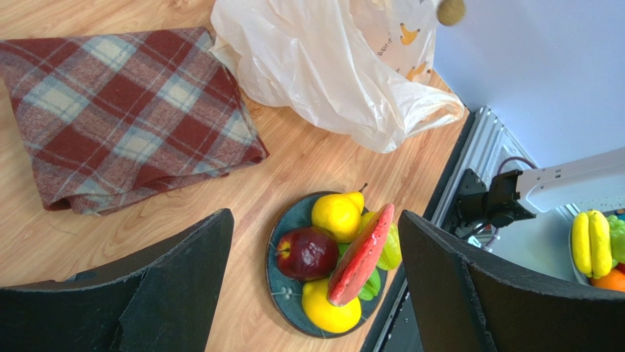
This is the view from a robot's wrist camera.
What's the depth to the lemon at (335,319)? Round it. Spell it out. Sixteen inches.
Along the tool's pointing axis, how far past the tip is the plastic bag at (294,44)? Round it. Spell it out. Eleven inches.
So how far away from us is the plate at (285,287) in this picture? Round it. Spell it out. Seventeen inches.
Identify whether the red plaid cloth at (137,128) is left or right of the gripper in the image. Left.
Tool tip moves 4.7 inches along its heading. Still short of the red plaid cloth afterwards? Yes.
